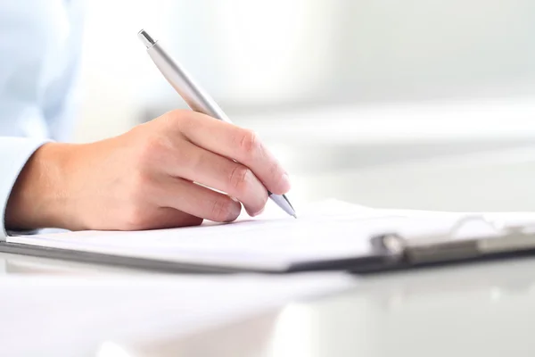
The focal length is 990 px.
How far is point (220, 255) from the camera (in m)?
0.413
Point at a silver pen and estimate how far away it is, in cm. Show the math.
Position in the image: (194, 95)
Opposite edges: (139, 31), (294, 217)
Apparent span = sqrt((294 - 139)^2 + (217 - 31)^2) = 242 px
Physical span ≈ 13.3 cm
Depth = focal length * physical span / apparent span = 990 * 13.3 / 242 = 54.4 cm
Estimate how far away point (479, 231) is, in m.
0.411
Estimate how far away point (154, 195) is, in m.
0.531
